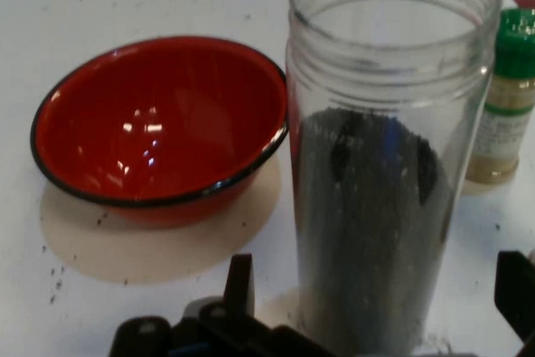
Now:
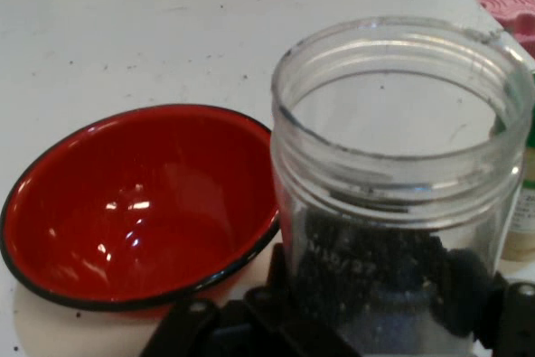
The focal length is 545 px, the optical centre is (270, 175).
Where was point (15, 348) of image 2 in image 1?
[43, 247]
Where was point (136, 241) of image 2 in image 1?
[152, 160]
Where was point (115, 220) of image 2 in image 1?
[132, 139]
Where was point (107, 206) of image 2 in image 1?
[124, 126]
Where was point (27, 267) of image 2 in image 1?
[61, 170]
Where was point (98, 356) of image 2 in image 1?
[120, 253]
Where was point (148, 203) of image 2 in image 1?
[161, 127]
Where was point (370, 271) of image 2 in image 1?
[360, 146]
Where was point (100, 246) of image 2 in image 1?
[119, 162]
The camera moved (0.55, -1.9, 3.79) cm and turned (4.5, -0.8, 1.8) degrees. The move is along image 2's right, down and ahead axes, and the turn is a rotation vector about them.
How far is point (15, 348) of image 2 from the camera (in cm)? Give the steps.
Match in image 1: (43, 247)
Lens distortion: small
With the camera's turn undone = (43, 247) rotated by (-4.5, 0.8, -1.8) degrees = (52, 298)
Shift in y = 298 − 348 = -50 px
Pixels from centre = 298 − 175 = 123 px
Depth = (focal length × move down − pixels from centre × move ahead) ÷ shift = (545 × (-1.9) − 123 × 3.79) ÷ (-50) = (-1035.5 − 466.17) ÷ (-50) = -1501.67 ÷ (-50) = 30.0 cm
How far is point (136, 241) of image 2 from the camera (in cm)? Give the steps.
Match in image 1: (152, 160)
Lens distortion: small
With the camera's turn undone = (152, 160) rotated by (-4.5, 0.8, -1.8) degrees = (160, 206)
Shift in y = 206 − 241 = -35 px
Pixels from centre = 206 − 175 = 31 px
Depth = (focal length × move down − pixels from centre × move ahead) ÷ shift = (545 × (-1.9) − 31 × 3.79) ÷ (-35) = (-1035.5 − 117.49) ÷ (-35) = -1152.99 ÷ (-35) = 32.9 cm
